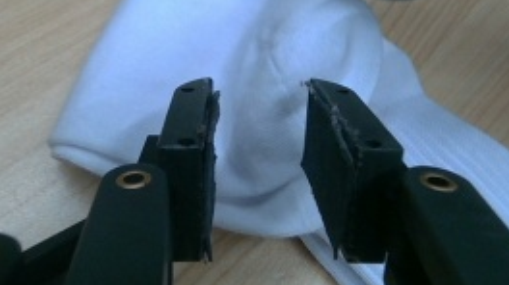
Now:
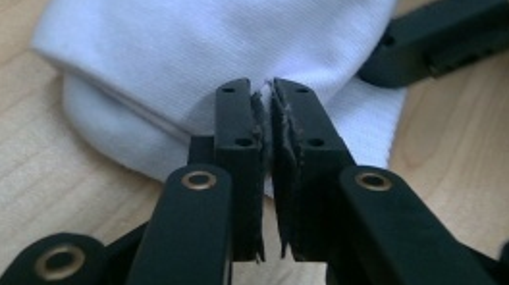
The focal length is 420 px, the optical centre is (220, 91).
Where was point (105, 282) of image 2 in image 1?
on the gripper
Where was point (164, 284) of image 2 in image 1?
on the gripper
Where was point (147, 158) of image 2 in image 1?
hidden
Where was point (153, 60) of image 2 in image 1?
hidden
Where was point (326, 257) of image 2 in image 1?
on the gripper
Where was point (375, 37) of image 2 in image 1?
moved
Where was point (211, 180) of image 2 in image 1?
on the gripper
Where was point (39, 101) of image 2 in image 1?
[59, 191]
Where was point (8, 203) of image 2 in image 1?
out of view
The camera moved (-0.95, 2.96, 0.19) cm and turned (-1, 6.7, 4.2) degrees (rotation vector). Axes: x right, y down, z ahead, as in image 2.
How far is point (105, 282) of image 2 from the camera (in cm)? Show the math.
In image 1: it moves with the camera, so can't triangulate
Depth by eye ≈ 5.5 cm
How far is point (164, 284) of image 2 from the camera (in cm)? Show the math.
In image 1: it moves with the camera, so can't triangulate
Depth by eye ≈ 5.0 cm
